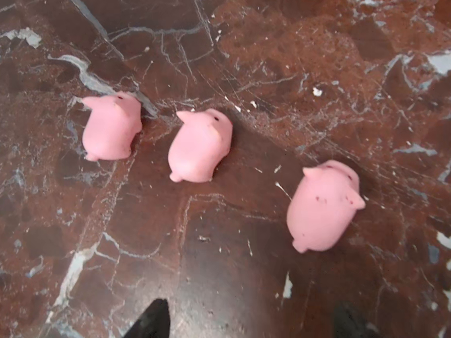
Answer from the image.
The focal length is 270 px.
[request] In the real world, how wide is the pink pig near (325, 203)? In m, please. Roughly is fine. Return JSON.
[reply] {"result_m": 0.04}
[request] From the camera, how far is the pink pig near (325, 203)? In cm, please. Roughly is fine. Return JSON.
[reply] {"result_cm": 13}
